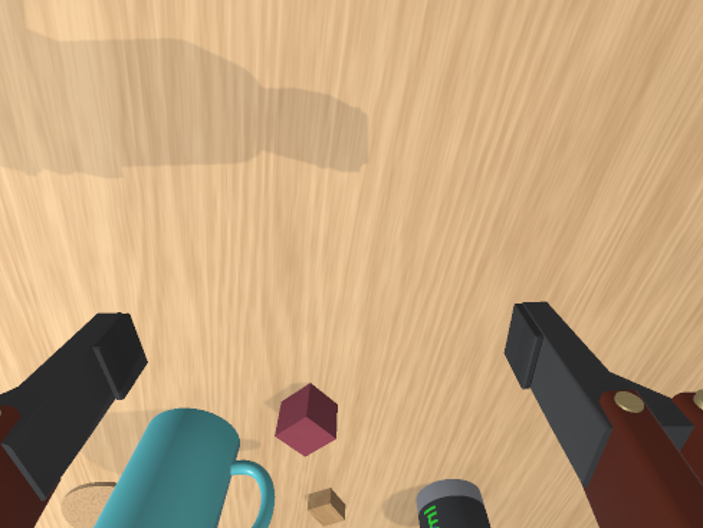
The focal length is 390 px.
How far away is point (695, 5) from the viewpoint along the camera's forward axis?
17.6 centimetres

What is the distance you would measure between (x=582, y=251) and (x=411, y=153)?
0.406 ft

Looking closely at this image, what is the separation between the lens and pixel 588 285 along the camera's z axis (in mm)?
249

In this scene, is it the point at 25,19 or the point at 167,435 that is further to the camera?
the point at 167,435

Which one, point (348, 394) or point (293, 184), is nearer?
point (293, 184)

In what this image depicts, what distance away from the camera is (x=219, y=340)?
10.66 inches

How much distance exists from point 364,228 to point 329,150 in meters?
0.049

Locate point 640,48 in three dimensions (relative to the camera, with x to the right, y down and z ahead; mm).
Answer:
(137, -102, 184)

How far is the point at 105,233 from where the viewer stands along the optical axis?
0.232 m

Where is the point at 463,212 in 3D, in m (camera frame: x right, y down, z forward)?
(0.065, -0.030, 0.225)

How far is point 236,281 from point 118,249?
0.231ft

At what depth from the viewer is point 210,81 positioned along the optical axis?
192 mm

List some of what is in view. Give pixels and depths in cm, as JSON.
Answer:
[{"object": "cube", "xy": [306, 420], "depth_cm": 26.6}, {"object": "block", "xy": [327, 507], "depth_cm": 34.5}, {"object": "mug", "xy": [180, 484], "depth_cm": 25.5}]

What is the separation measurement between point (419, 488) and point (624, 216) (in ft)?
0.932

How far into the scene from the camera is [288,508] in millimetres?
371

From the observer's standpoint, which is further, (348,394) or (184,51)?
(348,394)

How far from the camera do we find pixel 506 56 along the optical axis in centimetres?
18.7

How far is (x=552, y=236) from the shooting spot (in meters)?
0.232
